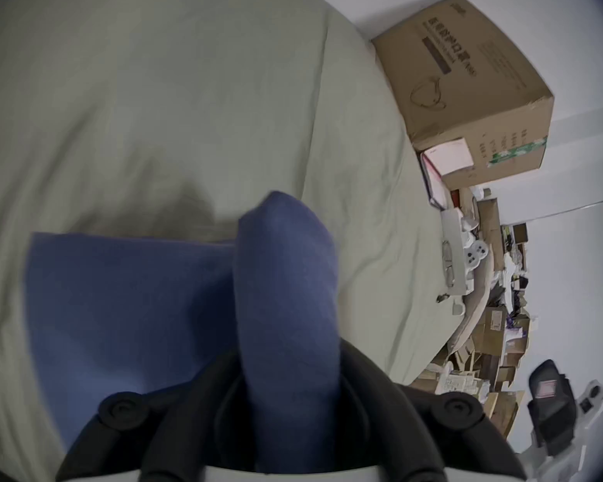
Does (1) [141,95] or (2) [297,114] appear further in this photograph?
(2) [297,114]

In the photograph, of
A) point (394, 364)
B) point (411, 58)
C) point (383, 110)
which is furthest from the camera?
point (411, 58)

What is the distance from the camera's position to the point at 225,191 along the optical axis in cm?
16.6

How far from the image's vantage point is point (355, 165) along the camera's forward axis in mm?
303

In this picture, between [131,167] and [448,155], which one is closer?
[131,167]

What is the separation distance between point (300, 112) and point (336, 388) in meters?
0.274

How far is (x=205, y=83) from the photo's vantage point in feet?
0.530

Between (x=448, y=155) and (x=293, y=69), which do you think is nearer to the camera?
(x=293, y=69)

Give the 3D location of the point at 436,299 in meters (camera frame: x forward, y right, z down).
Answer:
(0.496, 0.351, 0.153)

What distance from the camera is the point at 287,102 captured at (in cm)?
23.0

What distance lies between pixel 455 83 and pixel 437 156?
0.250m

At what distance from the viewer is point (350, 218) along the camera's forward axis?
0.894 feet

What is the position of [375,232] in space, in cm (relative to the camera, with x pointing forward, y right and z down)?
(31.1, 10.8, -1.1)

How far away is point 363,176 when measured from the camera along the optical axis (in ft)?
1.028

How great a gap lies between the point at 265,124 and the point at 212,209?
11.0cm

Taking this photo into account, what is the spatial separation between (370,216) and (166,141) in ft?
0.884

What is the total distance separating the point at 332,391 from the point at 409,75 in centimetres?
86.0

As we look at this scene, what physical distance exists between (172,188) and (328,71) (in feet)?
1.150

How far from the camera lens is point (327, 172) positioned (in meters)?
0.257

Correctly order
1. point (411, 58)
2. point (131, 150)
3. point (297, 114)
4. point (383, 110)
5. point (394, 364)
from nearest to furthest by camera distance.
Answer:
1. point (131, 150)
2. point (297, 114)
3. point (394, 364)
4. point (383, 110)
5. point (411, 58)

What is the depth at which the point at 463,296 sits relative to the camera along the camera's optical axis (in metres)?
0.757

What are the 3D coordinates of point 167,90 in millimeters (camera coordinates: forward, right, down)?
(137, -114, -130)

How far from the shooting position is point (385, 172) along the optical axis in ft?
1.226
